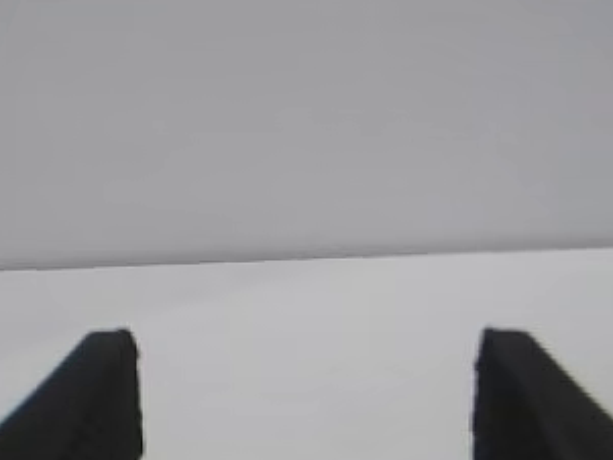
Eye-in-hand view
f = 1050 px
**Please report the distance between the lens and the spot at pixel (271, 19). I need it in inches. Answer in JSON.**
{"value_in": 24}

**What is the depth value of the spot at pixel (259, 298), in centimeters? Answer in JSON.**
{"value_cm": 66}

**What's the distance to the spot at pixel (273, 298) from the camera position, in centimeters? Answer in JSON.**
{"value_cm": 66}

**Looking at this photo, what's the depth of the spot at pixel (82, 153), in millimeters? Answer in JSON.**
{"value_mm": 662}

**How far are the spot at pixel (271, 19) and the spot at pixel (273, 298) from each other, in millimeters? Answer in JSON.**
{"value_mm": 176}

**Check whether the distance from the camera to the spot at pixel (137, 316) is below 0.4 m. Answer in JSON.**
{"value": false}

